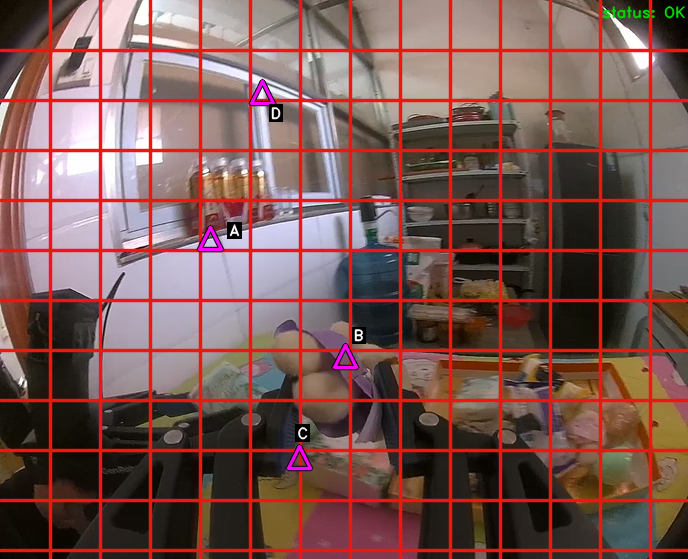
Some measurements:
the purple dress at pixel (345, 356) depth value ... 10cm
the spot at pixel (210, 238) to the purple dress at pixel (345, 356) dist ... 57cm
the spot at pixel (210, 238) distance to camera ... 55cm
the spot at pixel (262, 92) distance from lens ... 71cm
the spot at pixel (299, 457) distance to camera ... 21cm
